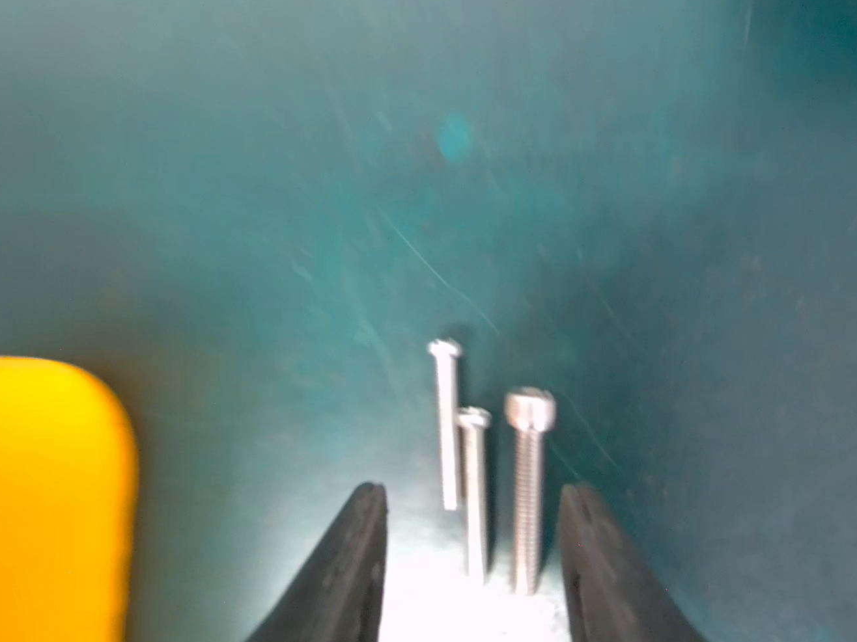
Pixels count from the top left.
**Question:** How far is the thin silver metal screw at pixel (x=530, y=403) from the end of the gripper fingers? Tell me briefly.
**Answer:** My estimate: 4 cm.

